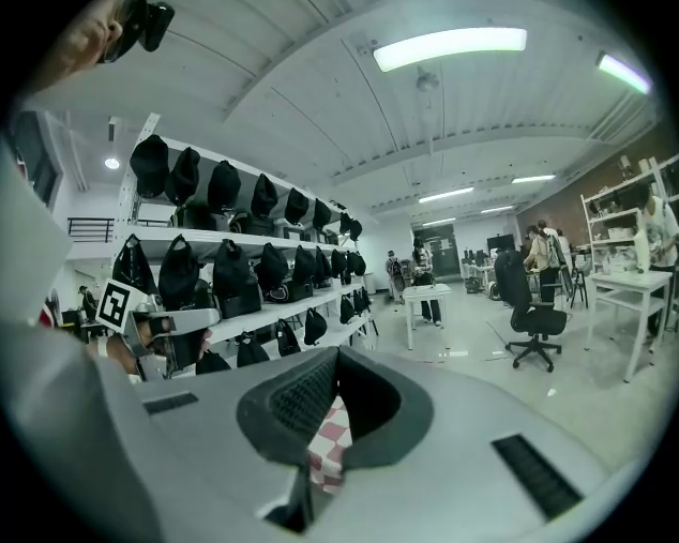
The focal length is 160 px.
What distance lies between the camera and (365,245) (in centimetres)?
498.3

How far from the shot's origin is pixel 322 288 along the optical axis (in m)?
1.910

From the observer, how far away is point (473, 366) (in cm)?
127.6

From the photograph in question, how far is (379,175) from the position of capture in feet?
8.851

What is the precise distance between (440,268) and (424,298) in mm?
3116

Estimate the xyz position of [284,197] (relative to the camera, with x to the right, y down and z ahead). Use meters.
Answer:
(-0.434, -0.582, 1.165)

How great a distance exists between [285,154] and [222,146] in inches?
32.98

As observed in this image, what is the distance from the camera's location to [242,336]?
633 millimetres

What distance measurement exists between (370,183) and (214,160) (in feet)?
9.833

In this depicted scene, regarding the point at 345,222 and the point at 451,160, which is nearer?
the point at 345,222

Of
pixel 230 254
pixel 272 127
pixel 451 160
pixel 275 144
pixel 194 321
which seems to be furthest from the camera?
pixel 451 160

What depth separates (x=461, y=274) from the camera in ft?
13.249

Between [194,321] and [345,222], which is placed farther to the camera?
[345,222]

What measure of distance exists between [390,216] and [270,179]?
4.244 m

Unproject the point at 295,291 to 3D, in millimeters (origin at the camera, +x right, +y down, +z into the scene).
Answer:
(-323, 149, 1145)

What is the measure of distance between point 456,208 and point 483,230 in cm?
99.2

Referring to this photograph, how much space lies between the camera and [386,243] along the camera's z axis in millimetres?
4691

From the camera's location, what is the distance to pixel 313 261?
1.007 meters

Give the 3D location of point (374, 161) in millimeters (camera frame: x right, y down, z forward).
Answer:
(557, -1749, 2228)

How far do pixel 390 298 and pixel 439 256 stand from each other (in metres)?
1.932

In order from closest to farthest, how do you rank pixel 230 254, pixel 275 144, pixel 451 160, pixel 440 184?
pixel 230 254
pixel 275 144
pixel 451 160
pixel 440 184

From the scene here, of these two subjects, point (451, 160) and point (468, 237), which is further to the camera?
point (468, 237)

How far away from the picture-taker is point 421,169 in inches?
100.22
